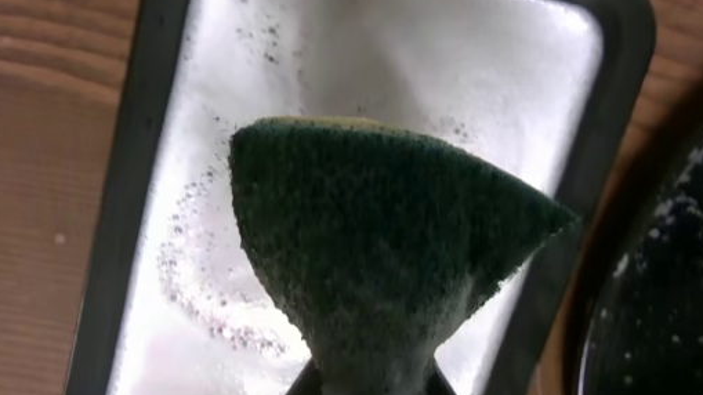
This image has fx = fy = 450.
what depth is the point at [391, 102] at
Looks like 7.9 inches.
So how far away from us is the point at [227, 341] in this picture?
About 8.4 inches from the camera.
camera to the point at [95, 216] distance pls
Close to 8.5 inches.
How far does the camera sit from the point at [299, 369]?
Approximately 8.5 inches.
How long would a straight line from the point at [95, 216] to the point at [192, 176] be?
The distance is about 2.1 inches.
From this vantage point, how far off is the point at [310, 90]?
Somewhere near 7.9 inches.
